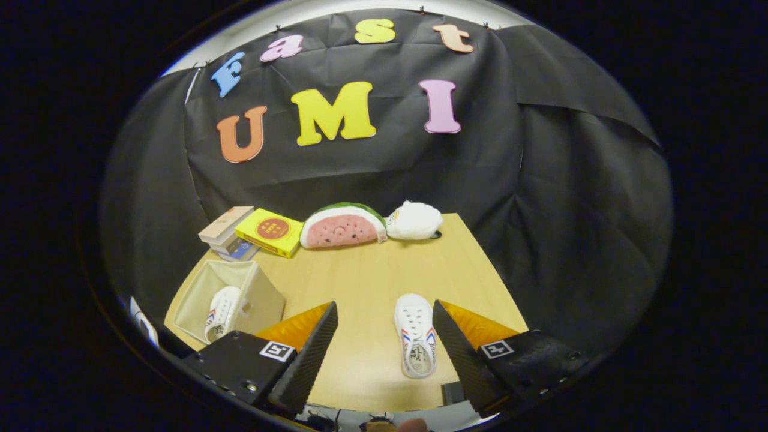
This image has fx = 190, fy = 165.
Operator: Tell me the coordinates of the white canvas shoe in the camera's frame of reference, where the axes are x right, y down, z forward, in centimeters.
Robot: (4.7, 22.8, 30.3)
